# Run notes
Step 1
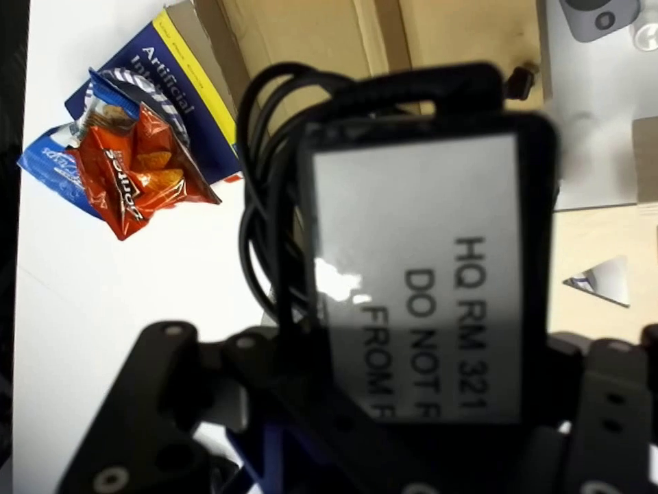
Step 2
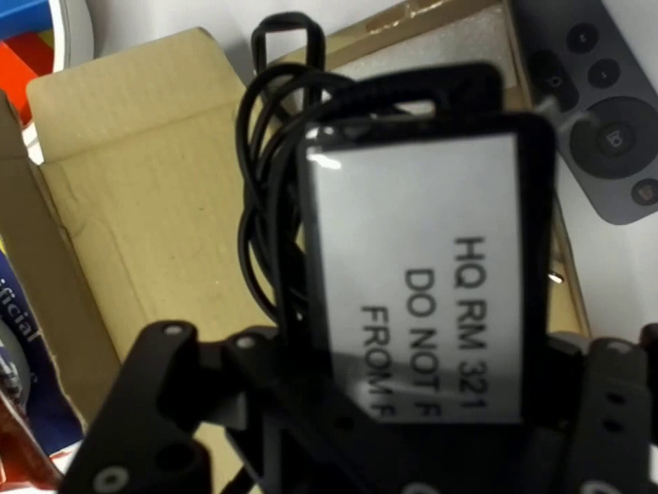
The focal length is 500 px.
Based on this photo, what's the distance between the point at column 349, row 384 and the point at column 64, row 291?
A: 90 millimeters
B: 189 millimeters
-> B
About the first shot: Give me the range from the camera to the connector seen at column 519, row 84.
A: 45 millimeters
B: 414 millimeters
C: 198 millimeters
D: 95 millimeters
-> B
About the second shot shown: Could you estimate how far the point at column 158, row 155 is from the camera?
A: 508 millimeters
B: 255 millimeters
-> B
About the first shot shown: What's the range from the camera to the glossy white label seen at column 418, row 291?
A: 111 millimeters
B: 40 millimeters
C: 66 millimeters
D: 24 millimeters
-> A
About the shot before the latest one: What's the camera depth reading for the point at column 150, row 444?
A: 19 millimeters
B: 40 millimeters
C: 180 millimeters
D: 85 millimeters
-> D
